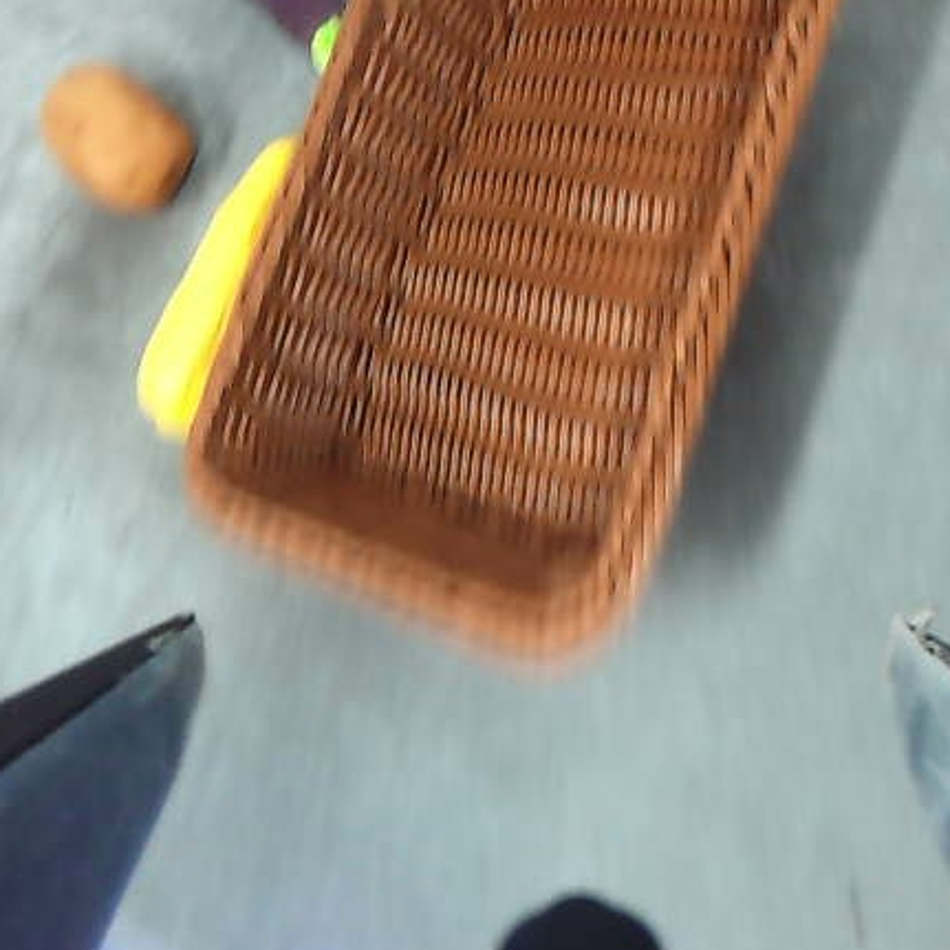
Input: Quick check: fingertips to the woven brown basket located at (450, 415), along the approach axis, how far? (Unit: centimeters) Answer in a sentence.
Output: The forward distance from the fingertips along the gripper's pointing direction to the woven brown basket located at (450, 415) is 26.1 centimeters.
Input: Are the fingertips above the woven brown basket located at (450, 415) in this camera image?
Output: Nope.
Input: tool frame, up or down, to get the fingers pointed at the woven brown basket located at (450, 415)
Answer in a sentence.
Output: To aim directly at the woven brown basket located at (450, 415), the end effector must shift, in its own frame, down.
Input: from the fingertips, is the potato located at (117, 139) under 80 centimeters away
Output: Yep
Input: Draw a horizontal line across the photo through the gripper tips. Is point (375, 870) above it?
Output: Nope.
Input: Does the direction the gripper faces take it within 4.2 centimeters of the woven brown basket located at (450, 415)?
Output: Nope
